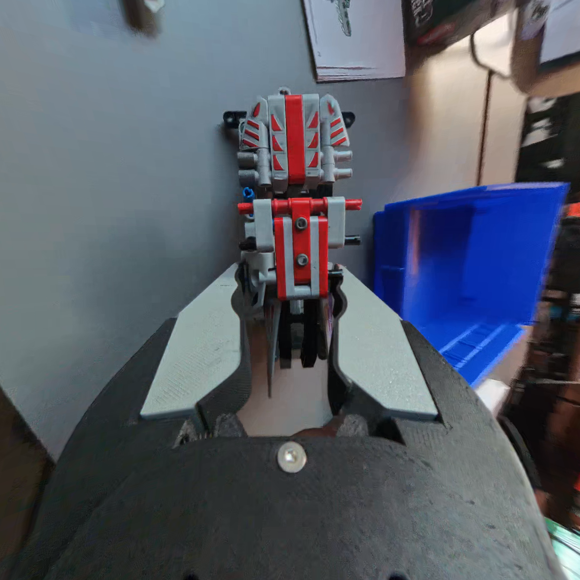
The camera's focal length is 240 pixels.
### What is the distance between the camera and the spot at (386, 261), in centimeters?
25.2 centimeters

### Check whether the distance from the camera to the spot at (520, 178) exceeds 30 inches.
yep

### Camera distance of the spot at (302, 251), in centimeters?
10.8 centimeters

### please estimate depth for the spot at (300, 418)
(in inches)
10.6 inches

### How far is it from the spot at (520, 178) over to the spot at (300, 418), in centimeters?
228.7 centimeters

